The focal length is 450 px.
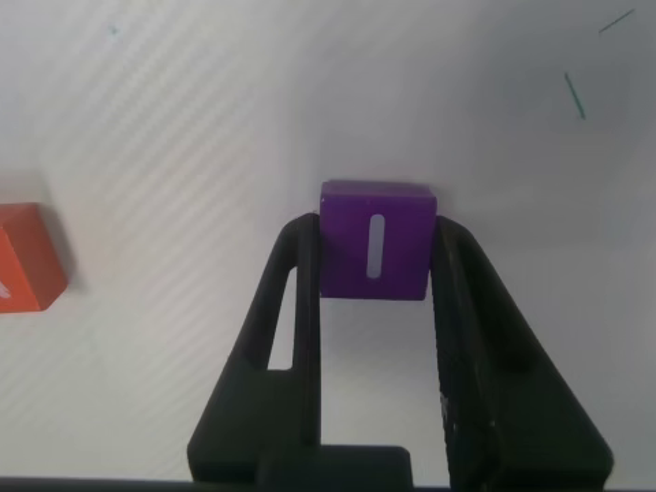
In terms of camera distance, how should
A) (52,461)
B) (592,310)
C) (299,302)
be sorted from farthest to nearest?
(52,461) → (592,310) → (299,302)

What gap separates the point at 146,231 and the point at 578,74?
0.404 ft

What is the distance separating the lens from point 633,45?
105mm

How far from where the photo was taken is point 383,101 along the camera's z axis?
4.41 inches

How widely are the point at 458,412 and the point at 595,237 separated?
0.261 feet

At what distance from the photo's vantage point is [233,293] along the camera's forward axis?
5.49 inches

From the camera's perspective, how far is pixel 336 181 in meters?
0.122

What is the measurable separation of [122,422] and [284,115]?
131 millimetres

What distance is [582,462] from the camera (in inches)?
2.44

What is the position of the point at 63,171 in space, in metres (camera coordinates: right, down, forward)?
(-0.072, -0.020, 0.122)

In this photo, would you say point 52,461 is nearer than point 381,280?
No

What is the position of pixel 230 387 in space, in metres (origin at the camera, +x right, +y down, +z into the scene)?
(-0.016, 0.024, 0.075)

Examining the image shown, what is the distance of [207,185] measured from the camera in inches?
4.85

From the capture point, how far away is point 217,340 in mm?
148

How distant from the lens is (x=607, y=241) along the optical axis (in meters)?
0.129

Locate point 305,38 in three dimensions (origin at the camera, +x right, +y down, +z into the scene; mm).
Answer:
(-5, -49, 106)

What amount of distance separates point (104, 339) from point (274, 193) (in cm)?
7.9

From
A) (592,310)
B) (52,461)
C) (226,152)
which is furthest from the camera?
(52,461)

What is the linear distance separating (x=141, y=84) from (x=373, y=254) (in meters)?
0.073

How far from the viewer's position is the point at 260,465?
2.36 inches

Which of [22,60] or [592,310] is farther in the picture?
[592,310]

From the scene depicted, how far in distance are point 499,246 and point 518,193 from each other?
17 mm
